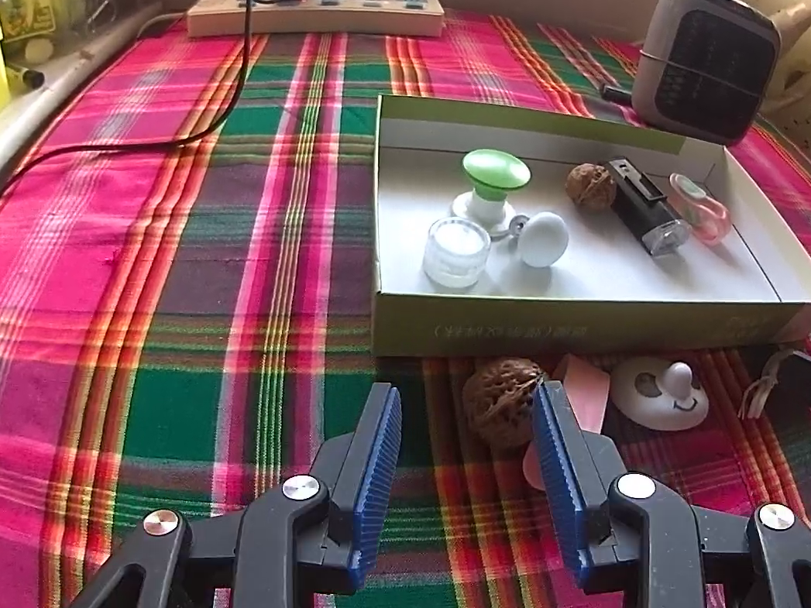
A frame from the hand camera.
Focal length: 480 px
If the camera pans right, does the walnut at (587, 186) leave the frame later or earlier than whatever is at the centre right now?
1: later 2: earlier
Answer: 1
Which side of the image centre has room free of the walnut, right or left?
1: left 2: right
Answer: 1
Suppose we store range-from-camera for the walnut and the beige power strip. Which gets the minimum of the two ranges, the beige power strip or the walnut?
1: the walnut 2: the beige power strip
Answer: 1
